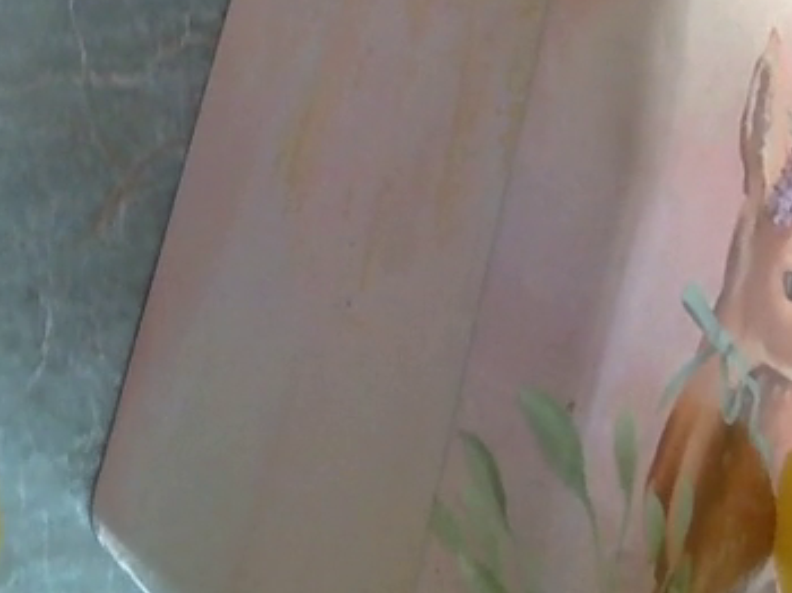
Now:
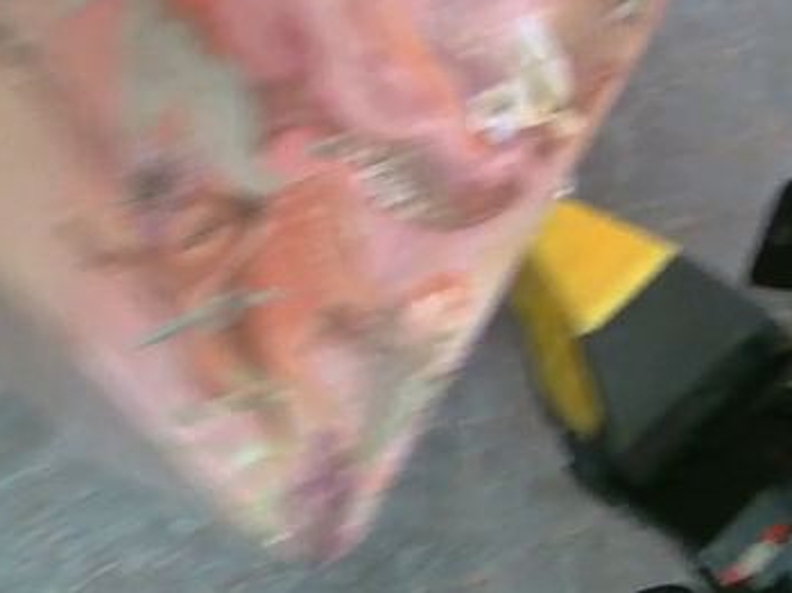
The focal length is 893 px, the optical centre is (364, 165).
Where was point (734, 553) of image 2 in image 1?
out of view
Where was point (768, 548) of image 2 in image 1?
out of view
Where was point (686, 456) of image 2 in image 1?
out of view
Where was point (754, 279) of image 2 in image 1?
out of view
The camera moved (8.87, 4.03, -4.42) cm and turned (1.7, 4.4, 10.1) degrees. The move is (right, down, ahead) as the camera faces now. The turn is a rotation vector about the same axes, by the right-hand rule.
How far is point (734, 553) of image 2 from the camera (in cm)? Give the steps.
In image 1: out of view, so can't triangulate
Depth ≈ 21.4 cm
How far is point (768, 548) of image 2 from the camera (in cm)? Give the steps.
In image 1: out of view, so can't triangulate
Depth ≈ 21.6 cm
